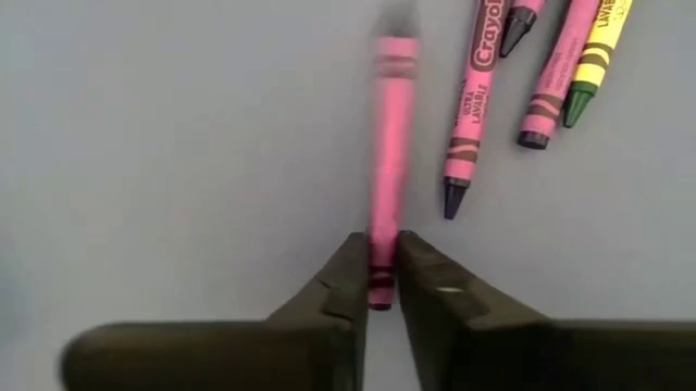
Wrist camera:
jaw tip to the pink crayon at pixel x=542, y=115 distance: 6 cm
